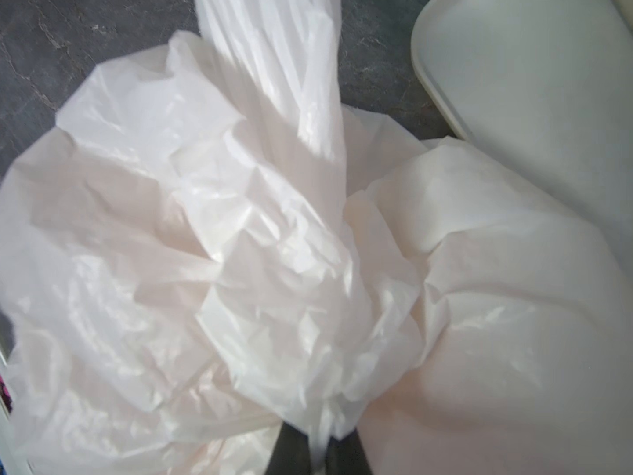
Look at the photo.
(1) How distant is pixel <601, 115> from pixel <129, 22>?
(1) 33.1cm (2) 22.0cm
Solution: 1
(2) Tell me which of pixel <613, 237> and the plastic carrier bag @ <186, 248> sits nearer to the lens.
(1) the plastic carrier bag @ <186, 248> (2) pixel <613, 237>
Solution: 1
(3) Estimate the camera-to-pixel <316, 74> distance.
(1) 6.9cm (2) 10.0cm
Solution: 1
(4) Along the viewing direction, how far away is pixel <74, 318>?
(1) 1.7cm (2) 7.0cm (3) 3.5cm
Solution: 2
